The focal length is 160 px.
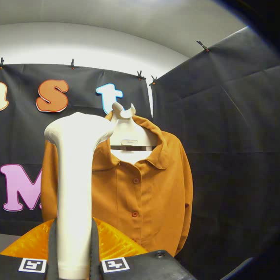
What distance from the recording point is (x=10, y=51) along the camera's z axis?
710 millimetres

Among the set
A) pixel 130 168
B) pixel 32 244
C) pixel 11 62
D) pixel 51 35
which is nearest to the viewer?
pixel 32 244

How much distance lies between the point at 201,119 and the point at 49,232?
1.000 metres

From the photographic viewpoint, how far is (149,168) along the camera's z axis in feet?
1.362

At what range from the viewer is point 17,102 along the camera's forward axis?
0.703 meters

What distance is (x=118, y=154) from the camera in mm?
396

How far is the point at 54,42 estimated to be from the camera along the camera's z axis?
0.942 meters

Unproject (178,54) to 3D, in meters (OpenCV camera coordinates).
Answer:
(0.731, -1.426, 2.052)

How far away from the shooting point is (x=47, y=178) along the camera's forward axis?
0.996 ft

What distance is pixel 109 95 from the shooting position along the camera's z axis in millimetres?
1076

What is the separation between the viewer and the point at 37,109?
774mm

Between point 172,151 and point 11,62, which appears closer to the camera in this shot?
point 172,151

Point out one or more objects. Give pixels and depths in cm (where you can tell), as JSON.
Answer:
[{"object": "hanger", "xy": [127, 133]}, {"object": "white garment steamer", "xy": [74, 188], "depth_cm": 11.6}, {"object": "white ceiling", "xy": [52, 7]}, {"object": "rust-orange buttoned shirt", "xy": [145, 188], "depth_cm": 40.4}]

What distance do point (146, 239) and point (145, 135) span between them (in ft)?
1.122

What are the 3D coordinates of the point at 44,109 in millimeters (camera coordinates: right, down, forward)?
(-539, -215, 797)

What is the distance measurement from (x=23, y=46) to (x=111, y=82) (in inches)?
30.42

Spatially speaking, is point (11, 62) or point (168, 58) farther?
point (168, 58)

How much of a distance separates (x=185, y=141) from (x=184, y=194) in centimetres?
61.6
